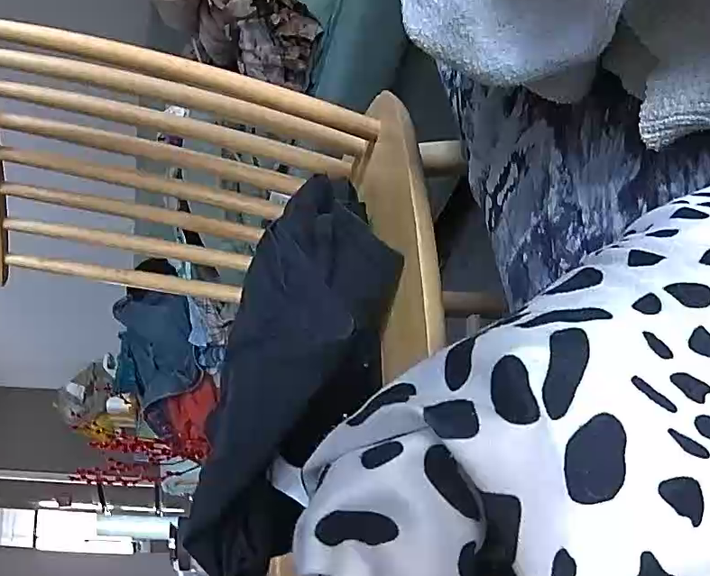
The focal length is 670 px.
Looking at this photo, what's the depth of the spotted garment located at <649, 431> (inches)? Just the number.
3.7
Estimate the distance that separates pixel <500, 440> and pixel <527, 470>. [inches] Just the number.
0.2
